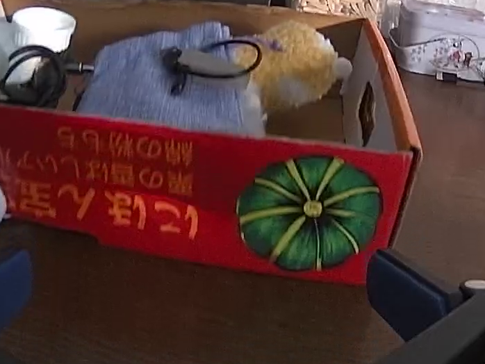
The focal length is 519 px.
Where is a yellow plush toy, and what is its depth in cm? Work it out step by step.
Pixel: (301, 63)
Opposite edges: (280, 23), (310, 103)
Size in pixels = sqrt((310 - 280)^2 + (103 - 23)^2) = 85 px
Physical size ≈ 5.6 cm
Depth = focal length * physical size / size in pixels = 519 * 5.6 / 85 = 34.2 cm
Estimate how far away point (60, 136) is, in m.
0.214
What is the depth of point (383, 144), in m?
0.235
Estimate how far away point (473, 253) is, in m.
0.241
